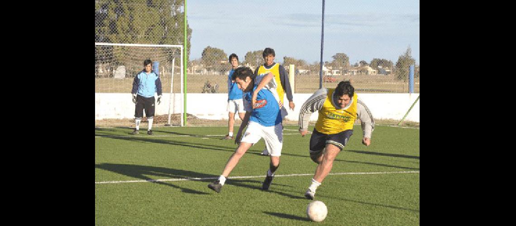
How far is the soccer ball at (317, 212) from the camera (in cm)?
681.1
